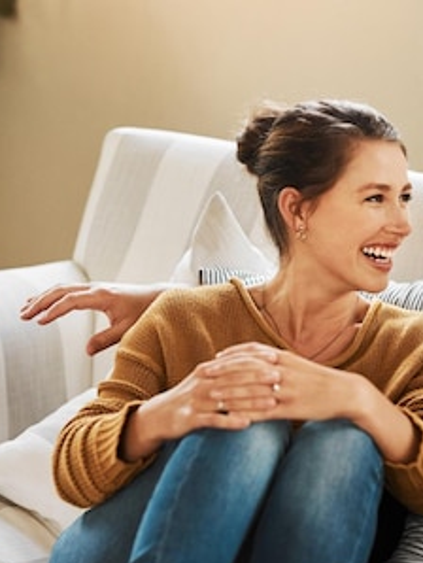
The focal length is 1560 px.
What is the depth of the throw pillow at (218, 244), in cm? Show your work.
Endpoints: (176, 266), (275, 266)
Physical span ≈ 14.3 cm
Span in pixels = 275 − 176 = 99 px
Distance from the camera = focal length × physical span / span in pixels = 1560 × 14.3 / 99 = 225.3 cm
